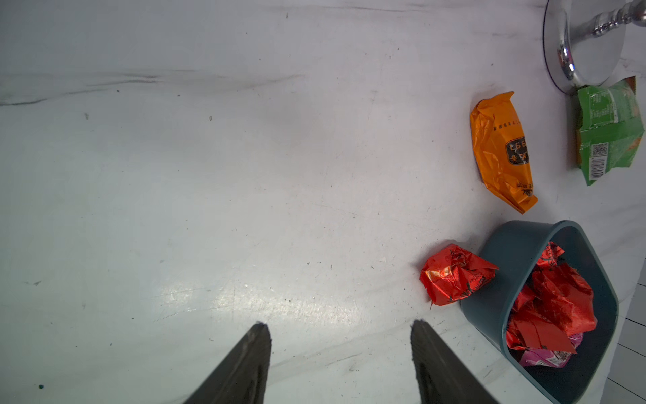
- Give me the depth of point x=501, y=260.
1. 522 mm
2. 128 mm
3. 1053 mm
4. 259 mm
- 4.
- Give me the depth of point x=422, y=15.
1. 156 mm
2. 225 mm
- 2.
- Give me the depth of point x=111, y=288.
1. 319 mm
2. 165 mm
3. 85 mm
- 2.
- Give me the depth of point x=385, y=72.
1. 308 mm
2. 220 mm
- 2.
